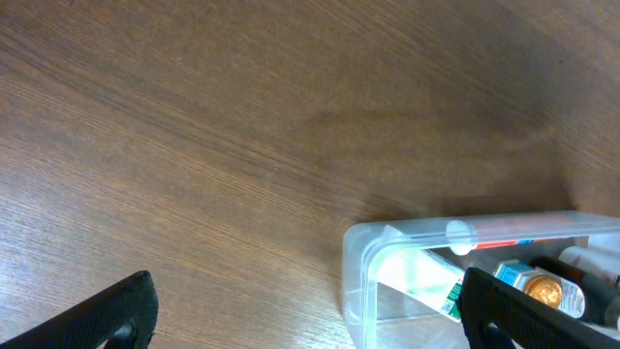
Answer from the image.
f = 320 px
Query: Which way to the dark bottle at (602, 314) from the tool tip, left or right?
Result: right
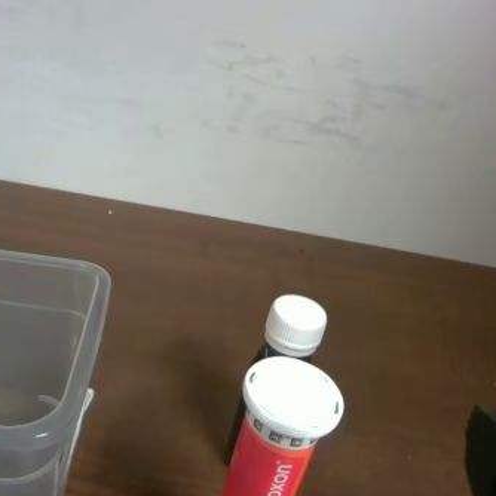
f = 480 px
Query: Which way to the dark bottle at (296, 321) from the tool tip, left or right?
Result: right
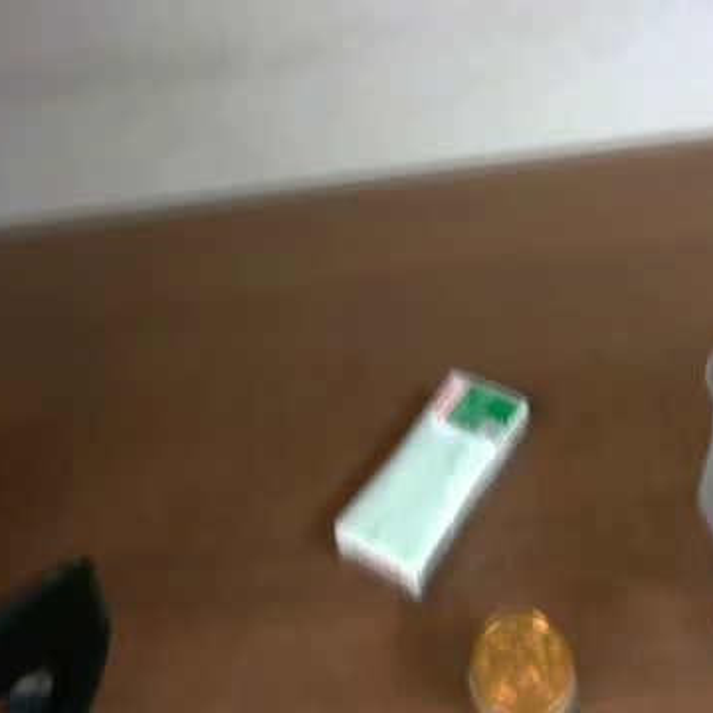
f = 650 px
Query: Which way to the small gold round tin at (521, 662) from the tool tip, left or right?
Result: right
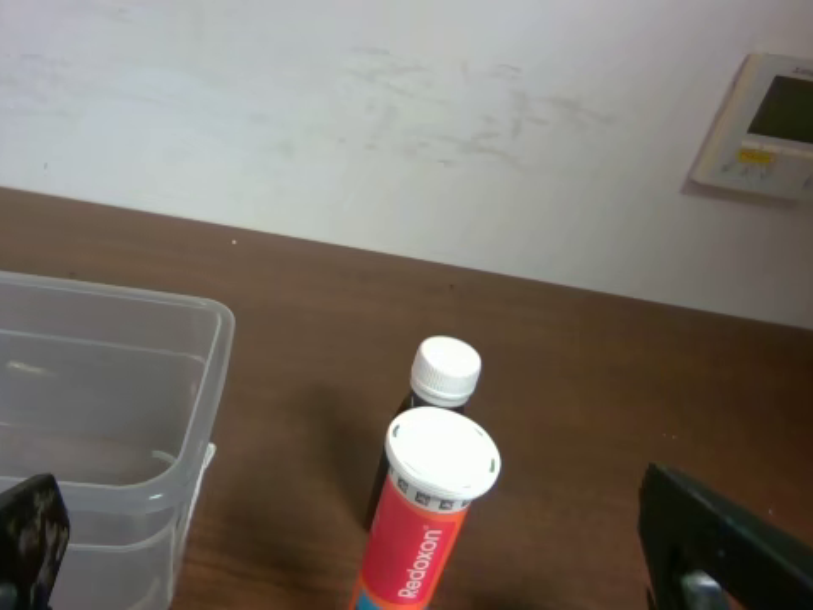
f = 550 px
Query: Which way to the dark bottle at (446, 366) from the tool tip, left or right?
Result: right
